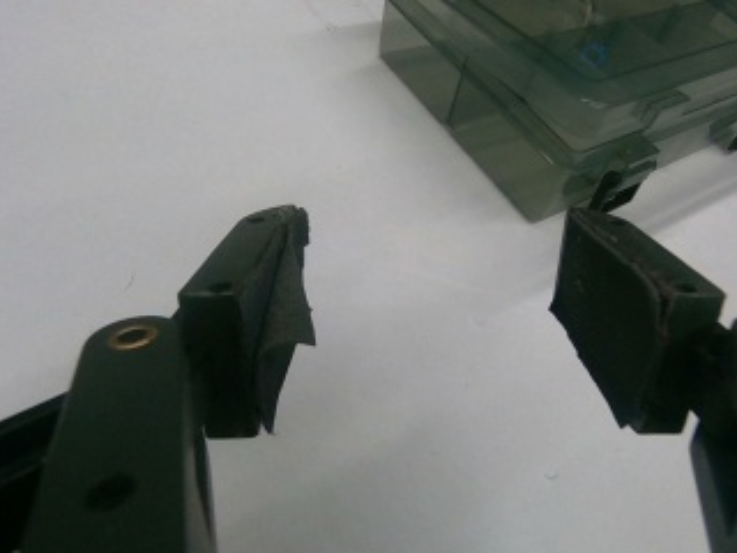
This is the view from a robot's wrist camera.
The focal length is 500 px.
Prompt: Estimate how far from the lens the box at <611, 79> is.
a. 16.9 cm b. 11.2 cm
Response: a

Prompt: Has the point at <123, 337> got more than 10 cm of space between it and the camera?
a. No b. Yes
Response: a

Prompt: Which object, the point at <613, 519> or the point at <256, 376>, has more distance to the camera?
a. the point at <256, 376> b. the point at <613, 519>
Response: b

